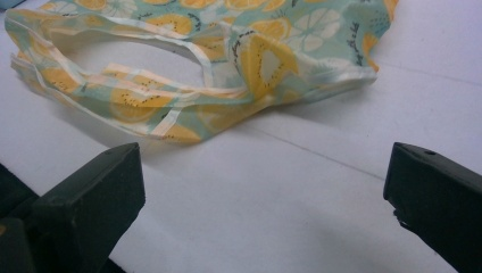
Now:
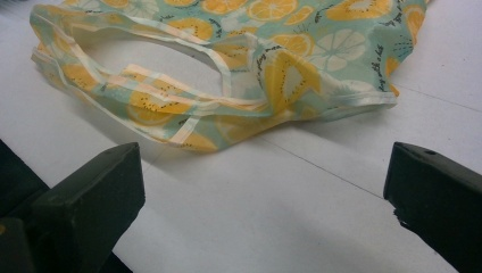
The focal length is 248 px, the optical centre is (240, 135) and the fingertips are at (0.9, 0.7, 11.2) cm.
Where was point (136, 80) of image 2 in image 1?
[116, 78]
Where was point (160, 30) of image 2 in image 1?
[139, 28]
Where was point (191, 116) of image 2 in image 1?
[172, 108]
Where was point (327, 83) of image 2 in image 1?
[304, 63]
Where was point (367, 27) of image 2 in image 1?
[342, 5]
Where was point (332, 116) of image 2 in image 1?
[314, 97]
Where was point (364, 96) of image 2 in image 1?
[342, 71]
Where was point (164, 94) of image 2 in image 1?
[145, 89]
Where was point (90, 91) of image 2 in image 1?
[71, 93]
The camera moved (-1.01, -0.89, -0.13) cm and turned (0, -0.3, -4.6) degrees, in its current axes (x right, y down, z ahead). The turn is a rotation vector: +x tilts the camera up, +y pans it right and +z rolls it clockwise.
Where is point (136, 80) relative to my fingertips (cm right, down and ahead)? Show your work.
Match in image 1: (116, 78)
Lens distortion: small
Without the rotation = (116, 78) rotated by (0, 0.3, 4.6) degrees = (123, 68)
Shift in x = 123 - 136 = -13 px
Pixels from centre = 123 - 240 = -117 px
Depth = (focal length * move right - pixels from centre * move ahead) / shift = (248 * (-1.01) - (-117) * (-0.13)) / (-13) = (-250.48 - 15.21) / (-13) = -265.69 / (-13) = 20.4 cm
Right of the camera = (x - centre x) * depth / focal length = (136 - 240) * 20.4 / 248 = -8.6 cm
Down from the camera = (y - centre y) * depth / focal length = (80 - 135) * 20.4 / 248 = -4.5 cm
From the fingertips = (right, down, depth) - fingertips = (-8.6, -4.5, 20.4) - (0.9, 0.7, 11.2) = (-9.5, -5.2, 9.2) cm
Would closing now pinch that exact spot? no
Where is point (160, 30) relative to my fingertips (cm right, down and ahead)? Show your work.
Match in image 1: (139, 28)
Lens distortion: small
Without the rotation = (139, 28) rotated by (0, 0.3, 4.6) degrees = (149, 21)
Shift in x = 149 - 160 = -11 px
Pixels from centre = 149 - 240 = -91 px
Depth = (focal length * move right - pixels from centre * move ahead) / shift = (248 * (-1.01) - (-91) * (-0.13)) / (-11) = (-250.48 - 11.83) / (-11) = -262.31 / (-11) = 23.8 cm
Right of the camera = (x - centre x) * depth / focal length = (160 - 240) * 23.8 / 248 = -7.7 cm
Down from the camera = (y - centre y) * depth / focal length = (30 - 135) * 23.8 / 248 = -10.1 cm
From the fingertips = (right, down, depth) - fingertips = (-7.7, -10.1, 23.8) - (0.9, 0.7, 11.2) = (-8.6, -10.8, 12.6) cm
Would closing now pinch that exact spot? no
